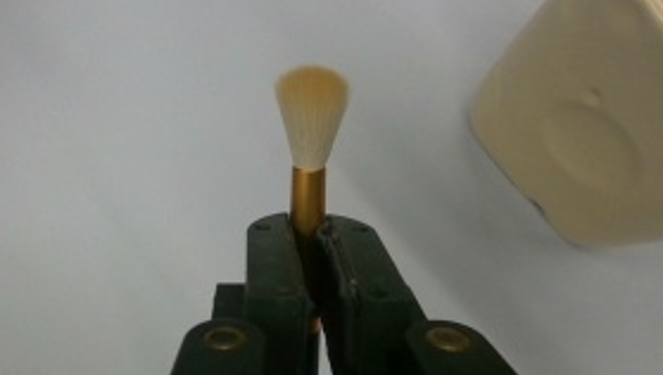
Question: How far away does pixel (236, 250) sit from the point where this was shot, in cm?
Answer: 21.1 centimeters

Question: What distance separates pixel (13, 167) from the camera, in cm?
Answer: 21.4 centimeters

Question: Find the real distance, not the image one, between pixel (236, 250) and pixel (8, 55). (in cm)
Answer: 14.2 centimeters

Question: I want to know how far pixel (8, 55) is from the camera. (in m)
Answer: 0.227 meters

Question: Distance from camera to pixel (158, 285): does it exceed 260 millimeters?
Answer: No

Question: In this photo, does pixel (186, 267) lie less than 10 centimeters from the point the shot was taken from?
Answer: No

